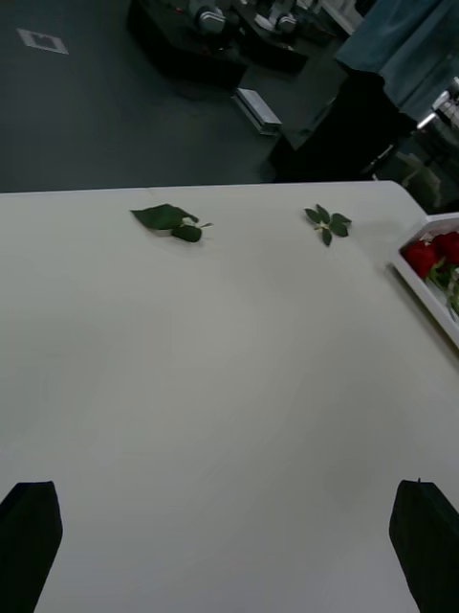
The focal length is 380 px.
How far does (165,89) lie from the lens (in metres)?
2.305

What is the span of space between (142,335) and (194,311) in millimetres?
83

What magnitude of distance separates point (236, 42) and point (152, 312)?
11.994 ft

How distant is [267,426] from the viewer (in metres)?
0.448

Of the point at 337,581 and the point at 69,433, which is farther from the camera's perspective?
the point at 337,581

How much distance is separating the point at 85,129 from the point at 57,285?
1.625m

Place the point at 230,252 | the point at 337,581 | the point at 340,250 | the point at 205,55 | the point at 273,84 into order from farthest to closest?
the point at 273,84 → the point at 205,55 → the point at 340,250 → the point at 230,252 → the point at 337,581

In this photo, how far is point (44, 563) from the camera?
0.315 ft

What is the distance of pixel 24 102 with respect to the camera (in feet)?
5.436

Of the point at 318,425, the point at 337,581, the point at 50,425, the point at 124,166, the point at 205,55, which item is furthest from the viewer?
the point at 205,55

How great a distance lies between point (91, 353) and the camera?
0.396 m

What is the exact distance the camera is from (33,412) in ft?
1.115

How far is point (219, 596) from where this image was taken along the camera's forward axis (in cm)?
32.8

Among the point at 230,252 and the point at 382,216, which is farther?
the point at 382,216

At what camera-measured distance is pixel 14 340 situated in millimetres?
367

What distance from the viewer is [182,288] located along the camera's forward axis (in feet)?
1.657

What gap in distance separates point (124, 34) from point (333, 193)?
94.49 inches

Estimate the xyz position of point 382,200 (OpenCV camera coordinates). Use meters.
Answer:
(0.418, -0.287, 1.009)

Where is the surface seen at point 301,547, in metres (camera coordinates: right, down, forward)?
(0.077, 0.250, 0.386)

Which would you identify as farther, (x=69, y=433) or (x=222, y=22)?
(x=222, y=22)

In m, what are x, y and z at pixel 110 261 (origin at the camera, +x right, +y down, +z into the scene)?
(-0.148, -0.057, 0.474)

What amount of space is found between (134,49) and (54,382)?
8.929 feet

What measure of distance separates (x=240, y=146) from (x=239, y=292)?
2059mm
